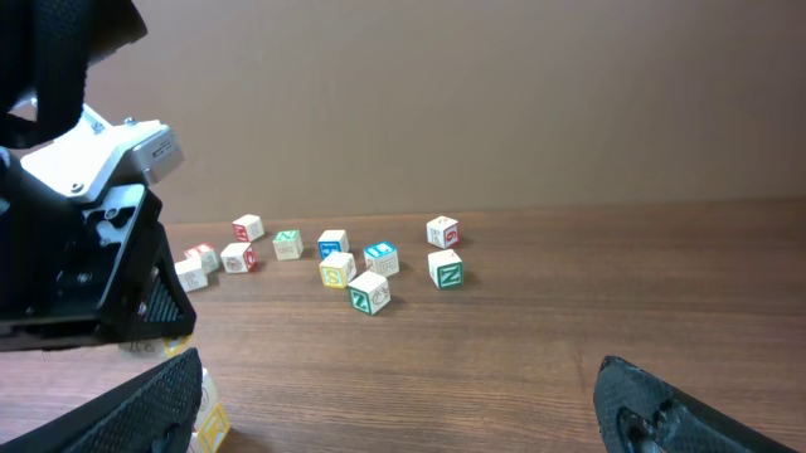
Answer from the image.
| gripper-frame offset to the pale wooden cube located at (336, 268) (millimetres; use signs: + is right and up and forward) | (-73, -166, 329) |
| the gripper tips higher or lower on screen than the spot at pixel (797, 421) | higher |
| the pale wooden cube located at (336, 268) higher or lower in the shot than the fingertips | higher |
